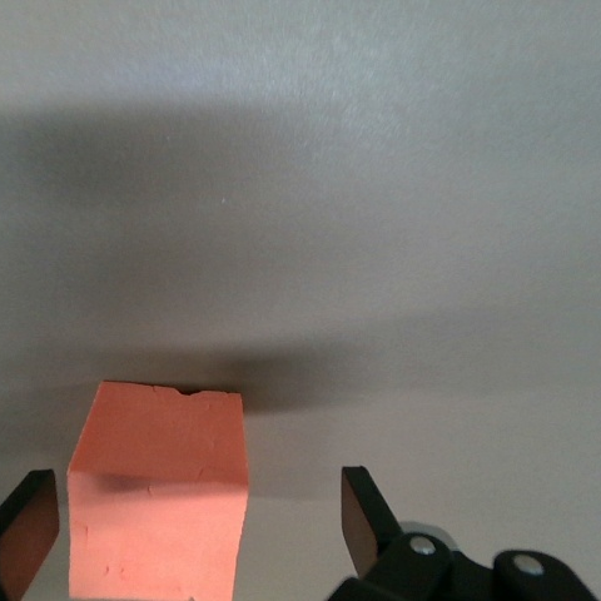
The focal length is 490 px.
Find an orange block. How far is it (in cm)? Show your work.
Position in the image: (157, 491)
Endpoints: (68, 490), (248, 494)
Apparent span = sqrt((248 - 68)**2 + (494 - 490)**2) = 180 px
True span ~ 6.1 cm
Depth = focal length * true span / apparent span = 490 * 6.1 / 180 = 16.6 cm
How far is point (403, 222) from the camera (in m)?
0.19
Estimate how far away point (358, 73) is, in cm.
17.2
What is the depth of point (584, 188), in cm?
18.9
